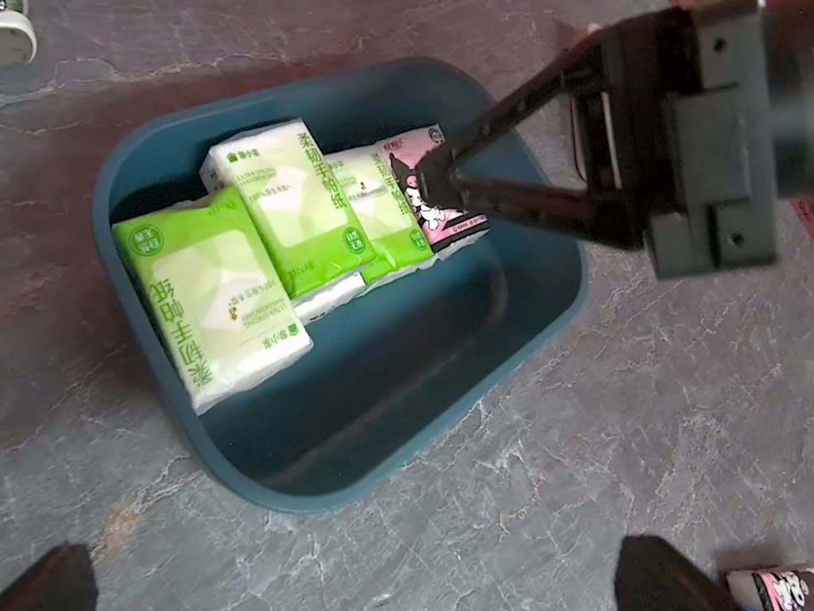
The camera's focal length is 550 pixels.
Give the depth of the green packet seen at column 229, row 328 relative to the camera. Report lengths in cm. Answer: The camera is 21.2 centimetres from the green packet seen at column 229, row 328.
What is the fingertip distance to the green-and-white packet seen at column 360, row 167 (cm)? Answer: It's 24.0 centimetres.
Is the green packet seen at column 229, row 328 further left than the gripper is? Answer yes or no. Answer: yes
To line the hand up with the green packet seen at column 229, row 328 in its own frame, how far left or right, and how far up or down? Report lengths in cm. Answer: To center the green packet seen at column 229, row 328 on the tool axis, the gripper moves 4.9 centimetres left and 3.1 centimetres down.
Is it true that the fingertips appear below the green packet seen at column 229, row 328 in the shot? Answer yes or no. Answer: Yes.
